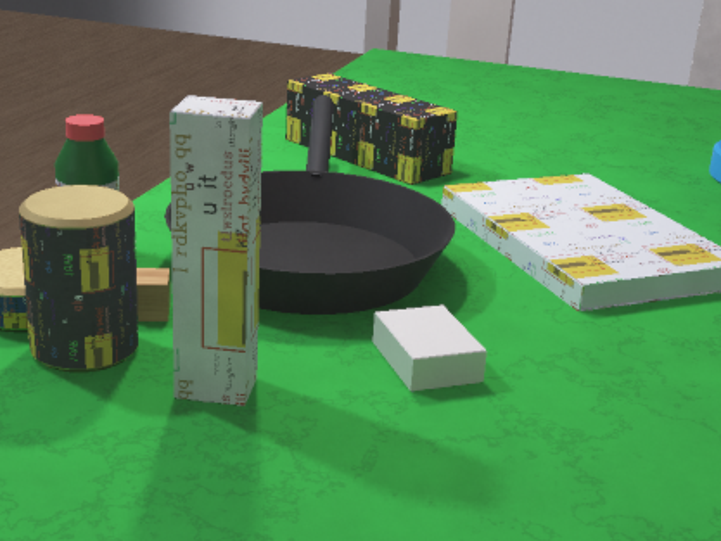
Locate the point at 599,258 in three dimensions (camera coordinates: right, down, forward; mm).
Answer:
(199, -10, 899)

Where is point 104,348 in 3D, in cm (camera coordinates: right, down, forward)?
(-17.1, 5.2, 71.3)

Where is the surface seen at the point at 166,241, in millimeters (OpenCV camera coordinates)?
(-170, -26, 940)

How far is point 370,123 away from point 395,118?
0.120 feet

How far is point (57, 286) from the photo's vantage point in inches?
27.10

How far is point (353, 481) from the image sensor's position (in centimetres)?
62.0

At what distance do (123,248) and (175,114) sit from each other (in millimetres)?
120

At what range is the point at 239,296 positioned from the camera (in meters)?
0.659

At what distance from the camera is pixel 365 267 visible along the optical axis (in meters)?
0.903

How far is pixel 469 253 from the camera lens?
37.63 inches

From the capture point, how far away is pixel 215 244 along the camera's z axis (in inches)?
25.50

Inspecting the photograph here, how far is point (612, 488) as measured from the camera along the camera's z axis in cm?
63.0

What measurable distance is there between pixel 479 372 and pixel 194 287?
207 millimetres

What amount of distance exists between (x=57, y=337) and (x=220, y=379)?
114 mm

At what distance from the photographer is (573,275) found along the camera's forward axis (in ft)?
2.826

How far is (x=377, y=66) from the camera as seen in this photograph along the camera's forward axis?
1623 millimetres
